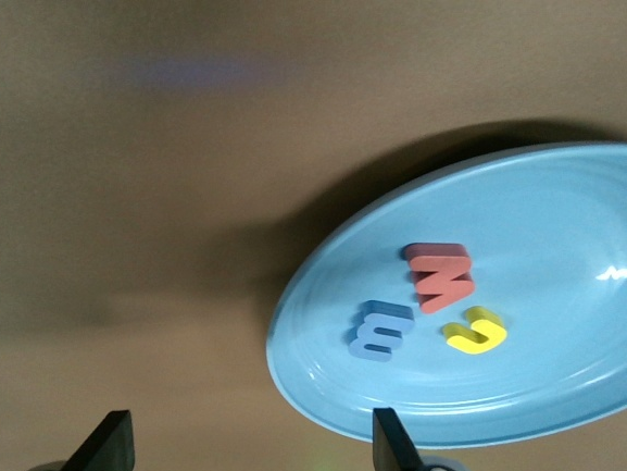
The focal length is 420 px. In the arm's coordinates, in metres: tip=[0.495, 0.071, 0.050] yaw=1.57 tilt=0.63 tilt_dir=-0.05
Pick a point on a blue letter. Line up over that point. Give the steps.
Blue letter: at (383, 330)
Where the gripper would land: (261, 309)
Gap right in the image ≈ 0.059 m
Gap up in the image ≈ -0.006 m
Image right, in the arm's axes = (cos(yaw), sin(yaw)) = (cos(1.57), sin(1.57)) = (0.001, 1.000)
Image up, in the arm's axes = (-sin(yaw), cos(yaw)) = (-1.000, 0.001)
Move = gap right × image right + gap up × image up = 0.059 × (0.001, 1.000) + (-0.006) × (-1.000, 0.001) = (0.006, 0.059) m
New position = tip + move = (0.495, 0.071) + (0.006, 0.059) = (0.501, 0.130) m
Length of the move = √(0.006² + 0.059²) = 0.059 m
Lined up to begin with (within 0.02 m)? 0.059 ≥ 0.02, so no
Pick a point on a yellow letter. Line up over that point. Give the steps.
Yellow letter: at (474, 332)
Where the gripper would land: (261, 309)
Gap right in the image ≈ 0.104 m
Gap up in the image ≈ -0.009 m
Image right, in the arm's axes = (cos(yaw), sin(yaw)) = (cos(1.57), sin(1.57)) = (0.001, 1.000)
Image up, in the arm's axes = (-sin(yaw), cos(yaw)) = (-1.000, 0.001)
Move = gap right × image right + gap up × image up = 0.104 × (0.001, 1.000) + (-0.009) × (-1.000, 0.001) = (0.009, 0.104) m
New position = tip + move = (0.495, 0.071) + (0.009, 0.104) = (0.504, 0.175) m
Length of the move = √(0.009² + 0.104²) = 0.104 m
Lined up to begin with (within 0.02 m)? 0.104 ≥ 0.02, so no
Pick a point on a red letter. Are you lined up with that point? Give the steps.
Red letter: at (438, 276)
Where the gripper would land: (261, 309)
Gap right in the image ≈ 0.075 m
Gap up in the image ≈ 0.032 m
Image right, in the arm's axes = (cos(yaw), sin(yaw)) = (cos(1.57), sin(1.57)) = (0.001, 1.000)
Image up, in the arm's axes = (-sin(yaw), cos(yaw)) = (-1.000, 0.001)
Move = gap right × image right + gap up × image up = 0.075 × (0.001, 1.000) + 0.032 × (-1.000, 0.001) = (-0.032, 0.075) m
New position = tip + move = (0.495, 0.071) + (-0.032, 0.075) = (0.463, 0.146) m
Length of the move = √((-0.032)² + 0.075²) = 0.082 m
Lined up (within 0.02 m)? 0.082 ≥ 0.02, so no
